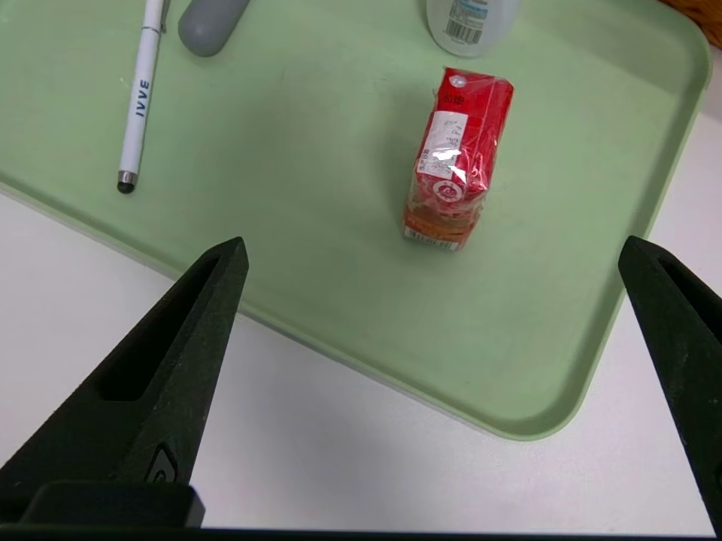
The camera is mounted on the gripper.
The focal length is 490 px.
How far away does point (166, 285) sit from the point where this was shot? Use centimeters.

The camera is 26.1 centimeters from point (166, 285).

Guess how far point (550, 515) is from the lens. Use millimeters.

Roughly 244 millimeters.

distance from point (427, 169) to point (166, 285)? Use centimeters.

Roughly 15.7 centimeters.

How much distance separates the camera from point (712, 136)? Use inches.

It's about 11.0 inches away.

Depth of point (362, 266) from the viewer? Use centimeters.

It's roughly 26.2 centimeters from the lens.

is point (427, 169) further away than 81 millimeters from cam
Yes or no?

yes

